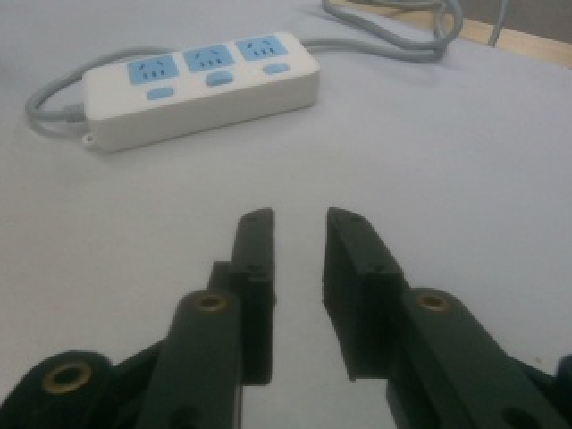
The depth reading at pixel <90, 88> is 262 mm.
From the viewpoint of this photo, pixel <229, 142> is 270 mm away.
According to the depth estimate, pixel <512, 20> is 458 mm from the camera.
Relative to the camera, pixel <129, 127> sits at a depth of 251 mm.
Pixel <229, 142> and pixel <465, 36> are 290 mm apart.
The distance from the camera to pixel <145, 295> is 193 mm.
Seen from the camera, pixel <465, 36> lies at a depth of 403 mm.
